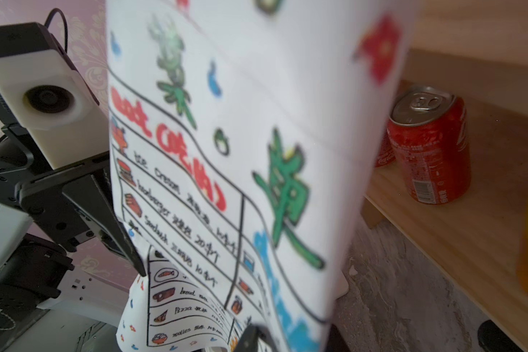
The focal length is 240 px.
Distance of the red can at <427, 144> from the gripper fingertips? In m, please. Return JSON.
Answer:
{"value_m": 0.192}
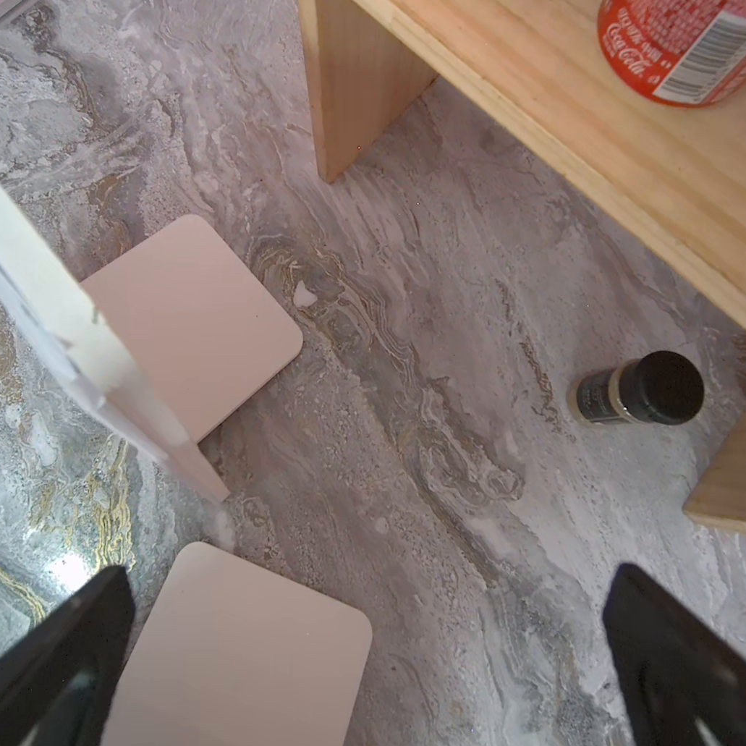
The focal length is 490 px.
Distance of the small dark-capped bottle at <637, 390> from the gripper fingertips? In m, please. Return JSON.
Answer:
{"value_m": 0.257}
